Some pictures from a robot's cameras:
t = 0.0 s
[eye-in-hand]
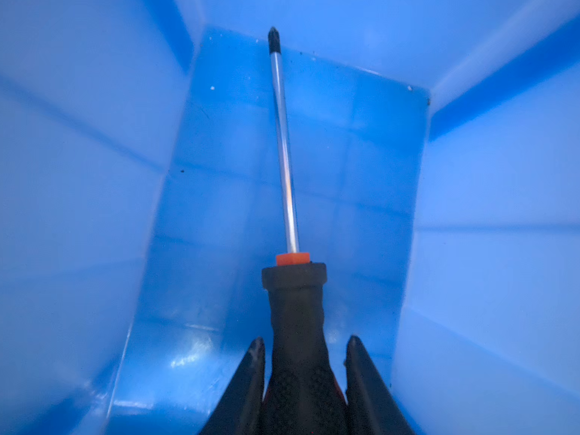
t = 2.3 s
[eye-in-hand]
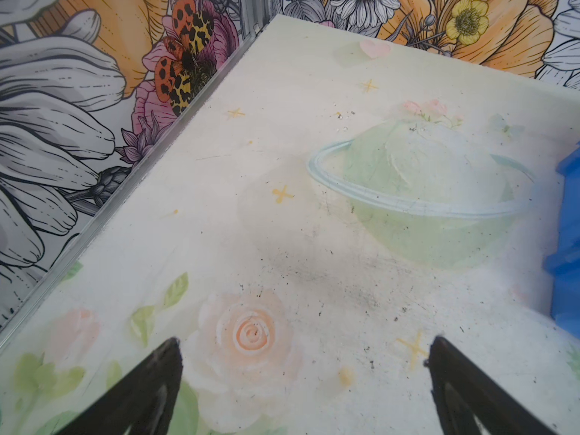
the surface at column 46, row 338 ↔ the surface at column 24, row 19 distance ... 24.2 cm.
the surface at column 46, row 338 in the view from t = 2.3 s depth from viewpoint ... 22.5 cm.
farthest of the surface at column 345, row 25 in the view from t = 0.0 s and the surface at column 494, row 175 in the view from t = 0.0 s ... The surface at column 345, row 25 in the view from t = 0.0 s.
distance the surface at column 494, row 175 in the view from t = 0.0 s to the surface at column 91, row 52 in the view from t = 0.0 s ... 13.3 cm.
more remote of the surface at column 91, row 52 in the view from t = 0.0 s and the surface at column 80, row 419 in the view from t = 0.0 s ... The surface at column 80, row 419 in the view from t = 0.0 s.
